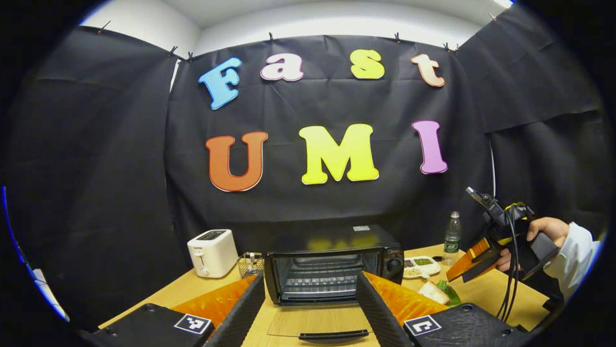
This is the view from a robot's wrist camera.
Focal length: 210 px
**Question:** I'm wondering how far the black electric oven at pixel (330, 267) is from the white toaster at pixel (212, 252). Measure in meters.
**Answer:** 0.379

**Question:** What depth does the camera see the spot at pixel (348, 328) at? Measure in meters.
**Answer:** 0.308

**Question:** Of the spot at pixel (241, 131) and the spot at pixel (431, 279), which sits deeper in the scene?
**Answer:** spot at pixel (241, 131)

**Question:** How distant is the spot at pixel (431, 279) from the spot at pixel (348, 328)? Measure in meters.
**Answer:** 0.309

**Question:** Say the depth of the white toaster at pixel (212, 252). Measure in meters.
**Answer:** 0.553

